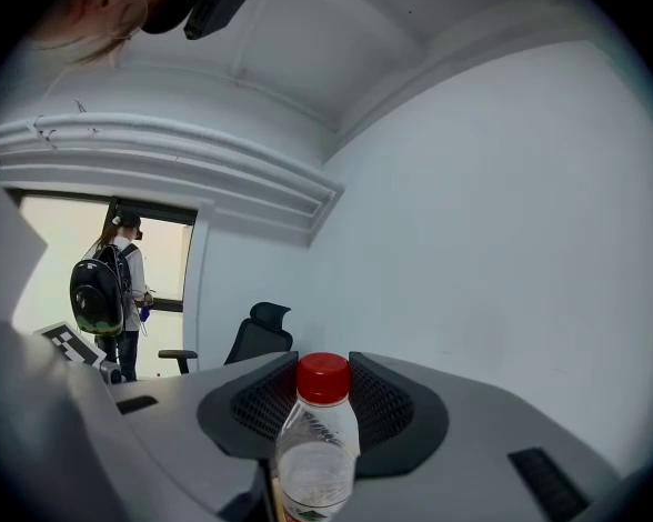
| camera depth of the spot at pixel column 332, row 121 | 69.3 inches. |
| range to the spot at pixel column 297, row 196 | 58.7 inches. |
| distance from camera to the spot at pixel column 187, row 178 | 41.9 inches. |
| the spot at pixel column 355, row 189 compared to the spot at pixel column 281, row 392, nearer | The spot at pixel column 281, row 392. |
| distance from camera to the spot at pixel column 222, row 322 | 46.2 inches. |
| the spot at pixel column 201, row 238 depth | 44.2 inches. |
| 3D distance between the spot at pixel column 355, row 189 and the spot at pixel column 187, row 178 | 53.6 inches. |
